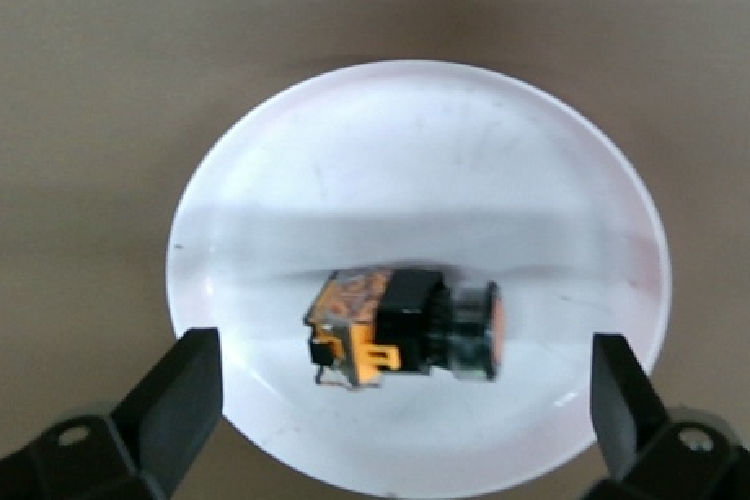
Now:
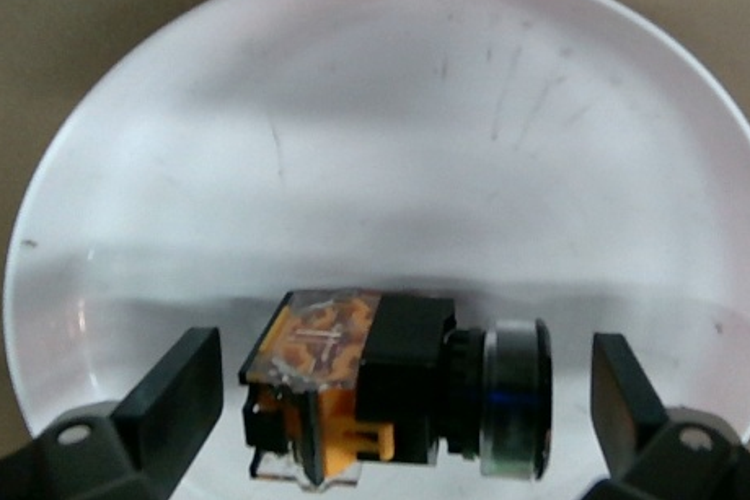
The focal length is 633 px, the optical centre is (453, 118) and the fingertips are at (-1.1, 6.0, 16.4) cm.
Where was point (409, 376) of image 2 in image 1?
[405, 318]
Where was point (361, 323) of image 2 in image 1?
[379, 288]
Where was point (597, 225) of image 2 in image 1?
[533, 215]
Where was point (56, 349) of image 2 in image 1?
[195, 306]
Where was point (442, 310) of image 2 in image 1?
[431, 278]
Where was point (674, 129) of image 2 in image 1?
[576, 150]
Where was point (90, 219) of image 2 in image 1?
[210, 229]
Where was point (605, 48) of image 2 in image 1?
[522, 101]
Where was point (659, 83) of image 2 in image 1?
[560, 121]
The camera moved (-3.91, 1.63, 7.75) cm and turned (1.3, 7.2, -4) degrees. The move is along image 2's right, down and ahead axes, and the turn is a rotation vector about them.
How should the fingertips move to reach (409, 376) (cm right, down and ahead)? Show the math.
Same point in image 1: (405, 318)
Lens distortion: small
Without the rotation = (405, 318) rotated by (-1.3, -7.2, 4) degrees = (308, 331)
Shift in x = 308 - 409 = -101 px
Pixels from centre = 308 - 453 = -145 px
Depth = (focal length · move right - pixels from centre · move ahead) / shift = (633 · (-3.91) - (-145) · 7.75) / (-101) = (-2475.03 - (-1123.75)) / (-101) = -1351.28 / (-101) = 13.4 cm
Right of the camera = (x - centre x) · depth / focal length = (409 - 453) · 13.4 / 633 = -0.9 cm
Down from the camera = (y - centre y) · depth / focal length = (376 - 118) · 13.4 / 633 = 5.5 cm
From the fingertips = (right, down, depth) - fingertips = (-0.9, 5.5, 13.4) - (-1.1, 6.0, 16.4) = (0.2, -0.5, -3.0) cm
If I closed now, would that point be between the fingertips? maybe
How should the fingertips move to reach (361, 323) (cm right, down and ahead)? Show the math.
Same point in image 1: (379, 288)
Lens distortion: small
Without the rotation = (379, 288) rotated by (-1.3, -7.2, 4) degrees = (283, 299)
Shift in x = 283 - 361 = -78 px
Pixels from centre = 283 - 453 = -170 px
Depth = (focal length · move right - pixels from centre · move ahead) / shift = (633 · (-3.91) - (-170) · 7.75) / (-78) = (-2475.03 - (-1317.5)) / (-78) = -1157.53 / (-78) = 14.8 cm
Right of the camera = (x - centre x) · depth / focal length = (361 - 453) · 14.8 / 633 = -2.2 cm
Down from the camera = (y - centre y) · depth / focal length = (323 - 118) · 14.8 / 633 = 4.8 cm
From the fingertips = (right, down, depth) - fingertips = (-2.2, 4.8, 14.8) - (-1.1, 6.0, 16.4) = (-1.1, -1.2, -1.6) cm
If I closed now, would that point be between the fingertips? maybe
